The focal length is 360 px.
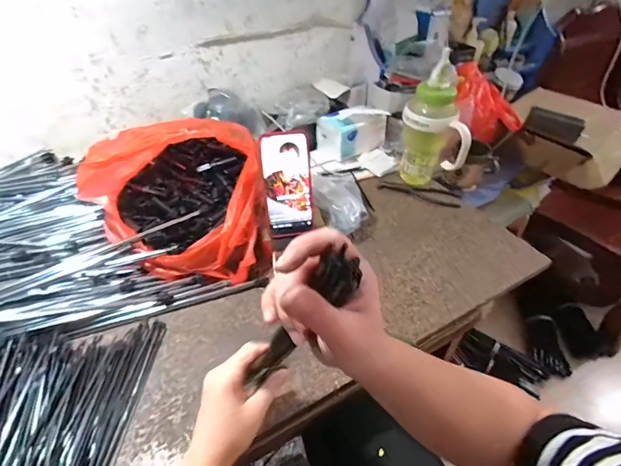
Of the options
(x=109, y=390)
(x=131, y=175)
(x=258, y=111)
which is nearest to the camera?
(x=109, y=390)

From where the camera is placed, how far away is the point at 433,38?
3.173 feet

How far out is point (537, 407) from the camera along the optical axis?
32.1 centimetres

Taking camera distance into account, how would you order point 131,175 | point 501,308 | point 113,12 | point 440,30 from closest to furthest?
1. point 131,175
2. point 113,12
3. point 440,30
4. point 501,308

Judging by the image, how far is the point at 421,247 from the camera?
674mm

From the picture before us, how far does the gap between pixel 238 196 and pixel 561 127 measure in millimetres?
825

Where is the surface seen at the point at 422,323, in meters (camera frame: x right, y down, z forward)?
(0.170, 0.138, 0.548)

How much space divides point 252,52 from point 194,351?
65.4cm

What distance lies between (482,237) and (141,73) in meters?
0.757

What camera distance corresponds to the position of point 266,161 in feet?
1.859

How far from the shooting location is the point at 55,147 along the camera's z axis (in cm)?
72.0

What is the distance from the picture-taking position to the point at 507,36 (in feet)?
3.837

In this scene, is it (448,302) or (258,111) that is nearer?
(448,302)

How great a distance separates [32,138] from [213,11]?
0.442 m

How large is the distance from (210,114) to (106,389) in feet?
1.809

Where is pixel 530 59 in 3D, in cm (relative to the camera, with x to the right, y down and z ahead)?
(78.0, -61.7, 128.5)

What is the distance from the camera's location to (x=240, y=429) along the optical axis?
33.4 cm

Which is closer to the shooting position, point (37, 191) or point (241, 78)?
point (37, 191)

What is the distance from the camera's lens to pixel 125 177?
569 millimetres

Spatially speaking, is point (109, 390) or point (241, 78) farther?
point (241, 78)

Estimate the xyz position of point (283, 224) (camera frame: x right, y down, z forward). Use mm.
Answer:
(-44, -14, 593)

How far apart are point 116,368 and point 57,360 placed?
0.223ft

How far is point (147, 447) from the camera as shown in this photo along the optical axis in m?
0.419
